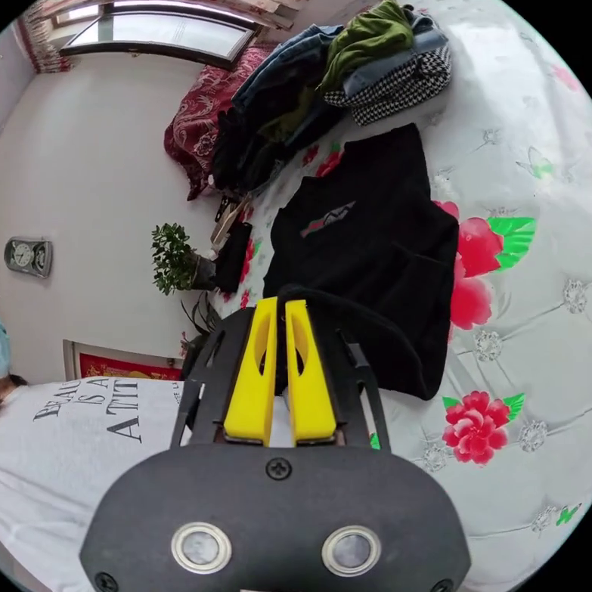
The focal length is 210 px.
does the point at (293, 177) sit closer to the lens than the point at (404, 273) does
True or false?
Answer: false
does the point at (108, 282) sit closer to the lens than the point at (261, 158) does
True or false?
Answer: false
is the camera less than 48 centimetres away from the point at (93, 286)
True or false?
Answer: false
I want to know how far the point at (93, 265) is from the camera. Use cm.
Answer: around 94.6 centimetres
What's the length of the vector from the point at (108, 282) to the point at (404, 273) in cm?
Answer: around 153.9 centimetres
Quick one: depth of the point at (144, 317) in cm?
Answer: around 118.6 centimetres
